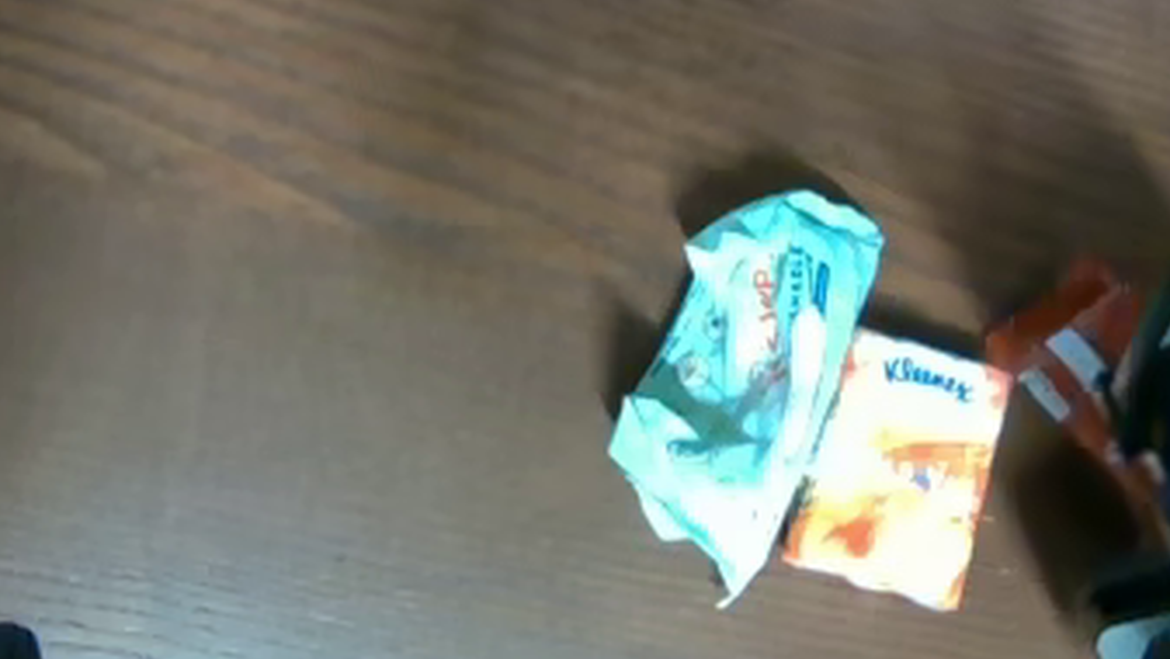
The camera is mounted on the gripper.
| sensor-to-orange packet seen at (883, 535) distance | 32.4 cm. |
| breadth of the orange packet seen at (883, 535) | 5.0 cm. |
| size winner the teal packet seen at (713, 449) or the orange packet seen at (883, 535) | The teal packet. |
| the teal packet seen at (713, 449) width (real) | 4.9 cm. |
